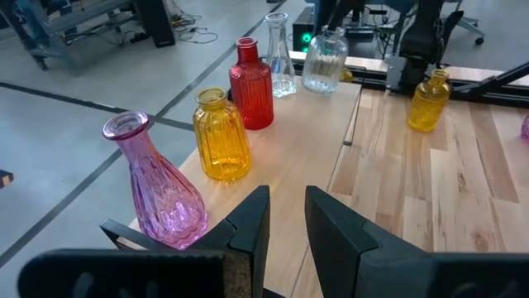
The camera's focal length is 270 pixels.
### The amber-yellow vase seen at <217, 121> — how long is it?
close to 11.3 centimetres

### Can you estimate how far the red vase seen at <250, 74> is from the pink vase seen at <171, 214>?
20.6 centimetres or so.

### The red vase seen at <250, 74> — depth?
Somewhere near 35.7 centimetres.

### Length of the red vase seen at <250, 74>?
About 13.0 centimetres.

### Before the grasp: does the amber-yellow vase seen at <217, 121> fit within a 2 centimetres grip aperture?
no

### Which is more close to camera, the pink vase seen at <171, 214> or the amber-yellow vase seen at <217, 121>?
That would be the pink vase.

